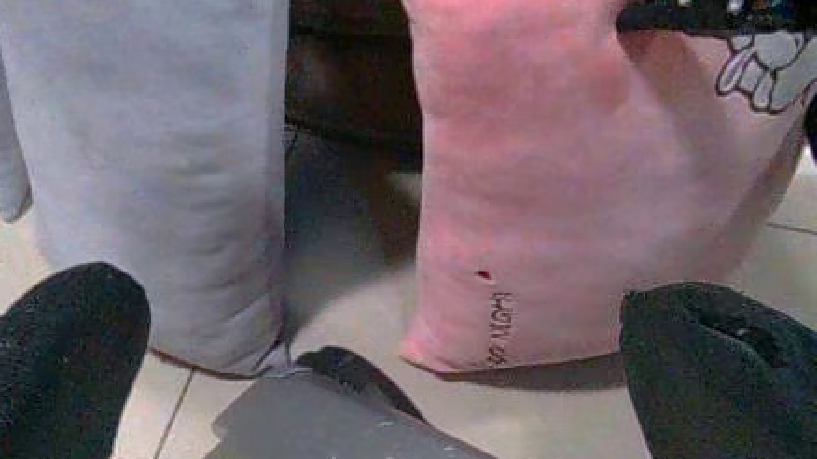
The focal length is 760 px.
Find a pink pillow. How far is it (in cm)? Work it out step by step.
Location: (601, 163)
Opposite edges: (426, 123), (802, 98)
Apparent size = sqrt((802 - 426)**2 + (123 - 98)**2) = 377 px
Actual size ~ 19.2 cm
Depth = focal length * actual size / apparent size = 760 * 19.2 / 377 = 38.7 cm
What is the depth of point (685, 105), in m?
0.38
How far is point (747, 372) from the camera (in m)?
0.08
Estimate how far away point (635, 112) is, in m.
0.38
